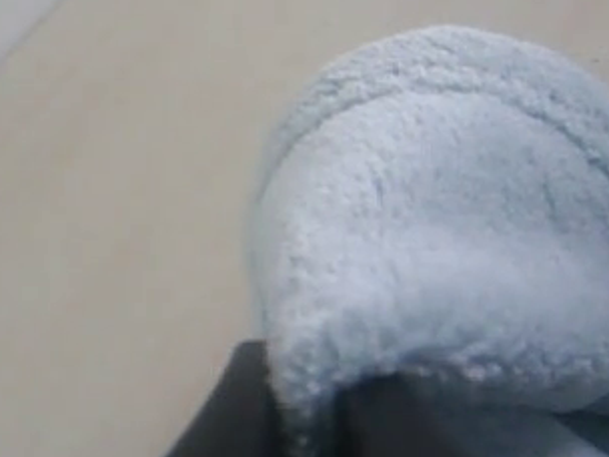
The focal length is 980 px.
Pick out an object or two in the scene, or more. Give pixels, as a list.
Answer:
- towel (487,221)

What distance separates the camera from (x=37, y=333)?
56.3 centimetres

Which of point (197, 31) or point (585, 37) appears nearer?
point (585, 37)

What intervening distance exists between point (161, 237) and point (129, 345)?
2.67 inches

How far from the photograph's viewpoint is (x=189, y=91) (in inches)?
24.69

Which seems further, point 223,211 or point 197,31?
point 197,31

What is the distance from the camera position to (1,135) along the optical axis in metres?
0.653

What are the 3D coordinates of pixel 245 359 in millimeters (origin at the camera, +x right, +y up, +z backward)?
(-7, -14, -109)

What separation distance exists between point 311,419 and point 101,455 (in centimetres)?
42.9

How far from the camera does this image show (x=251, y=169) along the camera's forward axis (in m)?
0.578

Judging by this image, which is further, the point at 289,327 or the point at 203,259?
the point at 203,259

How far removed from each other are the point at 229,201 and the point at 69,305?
4.29 inches

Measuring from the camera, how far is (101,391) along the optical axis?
1.739 feet

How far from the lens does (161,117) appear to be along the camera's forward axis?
2.040 feet

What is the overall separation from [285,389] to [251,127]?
1.639 feet

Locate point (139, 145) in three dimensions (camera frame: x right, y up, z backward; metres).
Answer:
(-0.104, 0.052, -0.615)

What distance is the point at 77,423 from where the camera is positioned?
52.5cm

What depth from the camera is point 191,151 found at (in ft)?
1.969
